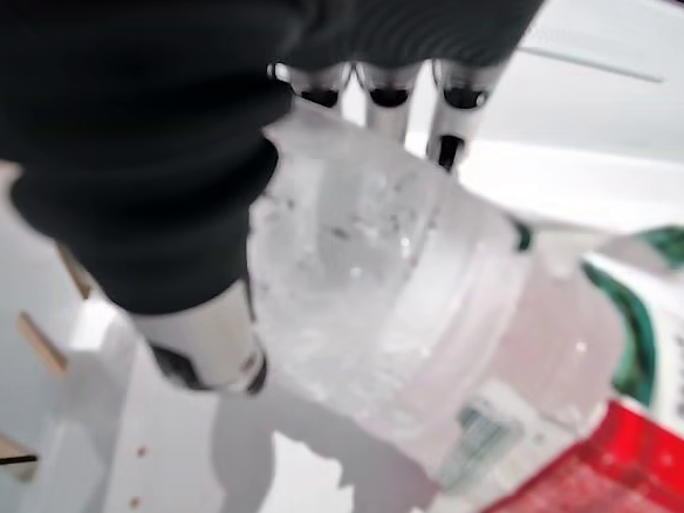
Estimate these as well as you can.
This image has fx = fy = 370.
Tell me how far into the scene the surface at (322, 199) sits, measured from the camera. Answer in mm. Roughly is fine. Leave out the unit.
101

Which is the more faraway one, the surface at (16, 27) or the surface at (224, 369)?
surface at (224, 369)

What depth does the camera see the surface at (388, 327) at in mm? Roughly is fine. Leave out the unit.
102

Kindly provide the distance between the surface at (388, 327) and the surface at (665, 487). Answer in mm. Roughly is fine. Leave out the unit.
87

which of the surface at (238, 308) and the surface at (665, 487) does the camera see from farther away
surface at (665, 487)

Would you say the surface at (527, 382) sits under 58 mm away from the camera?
No

